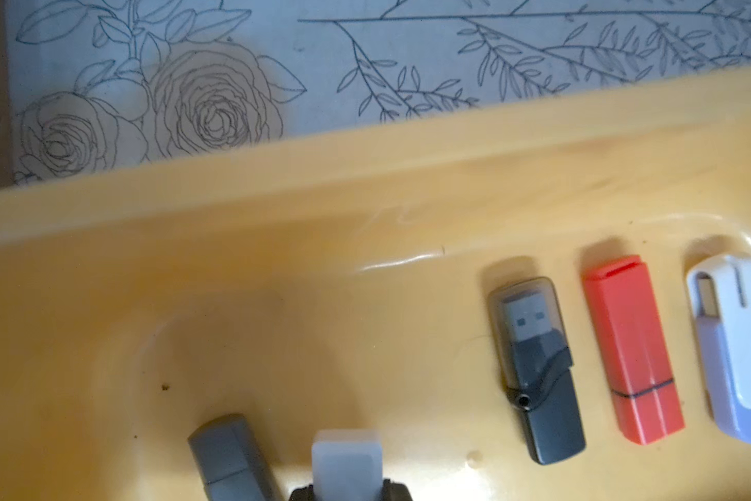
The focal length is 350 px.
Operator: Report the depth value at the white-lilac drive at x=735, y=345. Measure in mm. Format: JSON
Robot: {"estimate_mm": 105}
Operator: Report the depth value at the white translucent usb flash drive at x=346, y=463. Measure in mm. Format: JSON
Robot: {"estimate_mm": 87}
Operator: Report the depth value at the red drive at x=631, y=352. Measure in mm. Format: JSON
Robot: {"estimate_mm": 104}
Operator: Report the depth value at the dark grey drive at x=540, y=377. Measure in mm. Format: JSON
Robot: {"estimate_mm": 104}
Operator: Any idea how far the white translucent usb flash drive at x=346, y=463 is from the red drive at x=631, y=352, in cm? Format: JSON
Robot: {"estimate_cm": 9.1}
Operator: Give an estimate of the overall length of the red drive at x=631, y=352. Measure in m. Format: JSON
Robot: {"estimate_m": 0.056}
